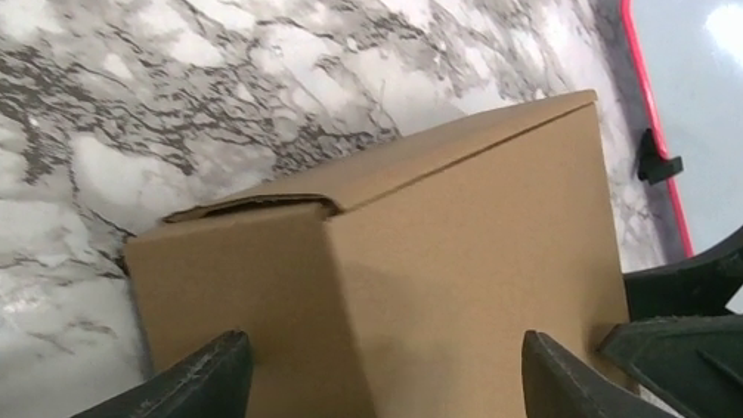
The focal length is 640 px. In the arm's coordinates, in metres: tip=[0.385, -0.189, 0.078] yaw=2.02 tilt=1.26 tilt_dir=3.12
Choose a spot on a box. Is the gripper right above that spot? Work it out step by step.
Box: pixel (384, 265)
Spot straight below the gripper: (384, 345)
Gap right in the picture ≈ -0.003 m
Gap up in the picture ≈ 0.018 m
Picture right, in the arm's axes = (cos(yaw), sin(yaw)) = (cos(2.02), sin(2.02)) = (-0.434, 0.901)
Picture up, in the arm's axes = (-sin(yaw), cos(yaw)) = (-0.901, -0.434)
Move = gap right · picture right + gap up · picture up = -0.003 · (-0.434, 0.901) + 0.018 · (-0.901, -0.434) = (-0.015, -0.011) m
Goal = tip + move = (0.385, -0.189) + (-0.015, -0.011) = (0.370, -0.200) m
Distance to move = √((-0.015)² + (-0.011)²) = 0.019 m
Lined up (within 0.02 m)? 0.019 < 0.02, so yes
